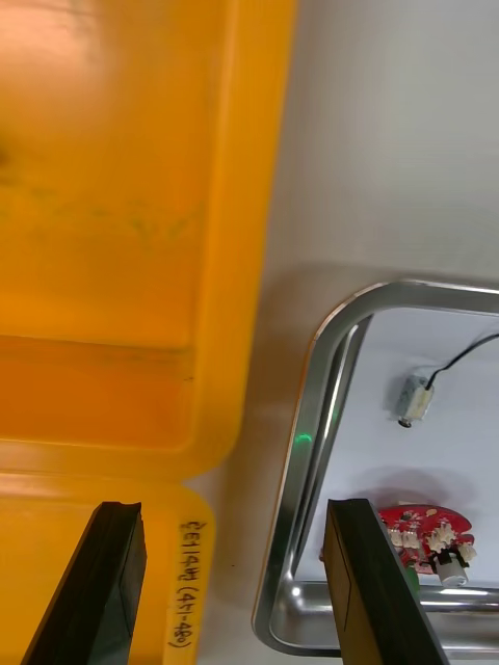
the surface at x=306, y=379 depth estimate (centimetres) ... 18
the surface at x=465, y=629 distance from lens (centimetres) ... 28
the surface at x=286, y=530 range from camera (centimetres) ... 22
